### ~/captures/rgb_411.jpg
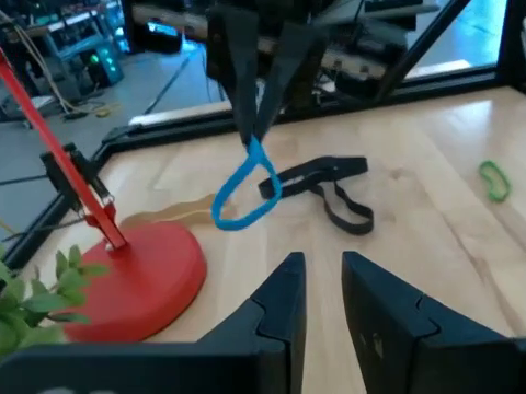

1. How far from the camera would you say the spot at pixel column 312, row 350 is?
The camera is 27.2 centimeters from the spot at pixel column 312, row 350.
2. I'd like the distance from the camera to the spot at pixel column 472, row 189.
Looks like 38.3 centimeters.
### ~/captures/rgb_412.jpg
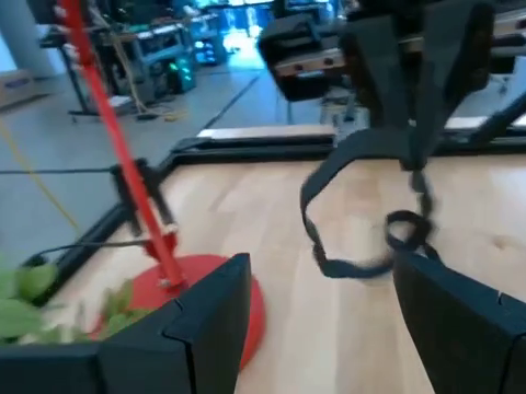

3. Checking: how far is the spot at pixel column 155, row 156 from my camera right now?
307.8 centimeters.
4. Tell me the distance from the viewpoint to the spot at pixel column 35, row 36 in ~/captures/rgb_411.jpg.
I'd estimate 419.6 centimeters.
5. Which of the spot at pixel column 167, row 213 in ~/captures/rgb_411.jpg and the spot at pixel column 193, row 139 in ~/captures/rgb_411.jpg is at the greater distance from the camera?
Farther: the spot at pixel column 193, row 139 in ~/captures/rgb_411.jpg
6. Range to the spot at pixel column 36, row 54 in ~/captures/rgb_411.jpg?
Estimated at 410.7 centimeters.
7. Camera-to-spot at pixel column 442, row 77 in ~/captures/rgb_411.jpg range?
Looks like 62.2 centimeters.
